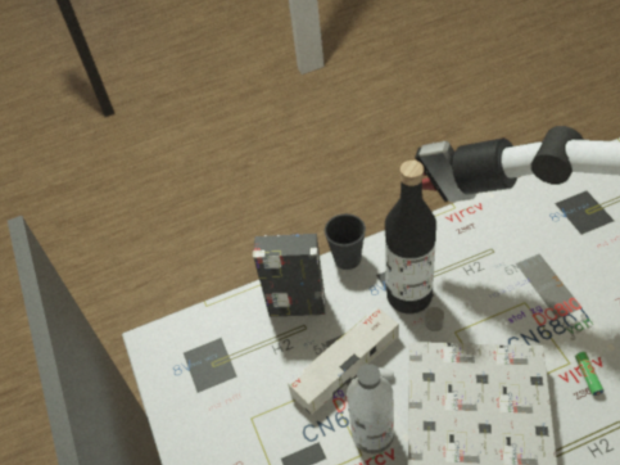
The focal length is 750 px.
The surface at (496, 201): more than 60 centimeters from the lens or not? Reply YES or NO.

YES

quick q: the bottle near (410, 245) farther from cam than the cup near (345, 234)? Reply YES or NO.

NO

What's the distance from my viewpoint to the box near (343, 360) (cm)? Leave out the unit.

112.4

Of the surface at (315, 280) and the surface at (312, 213), is the latter farther from the camera? Reply YES or NO.

YES

So how far is the cup near (345, 234) from the bottle near (410, 245) (cm)? Leave out the unit.

22.6

closer one? the surface at (98, 243) / the surface at (385, 361)

surface at (385, 361)

Tell me how far it is between the surface at (496, 201) and the box near (343, 360). Measure in cm. Leave out the unit.

43.4

From the camera, how far is the surface at (186, 375) (cm)? Leave out the unit.

117.7

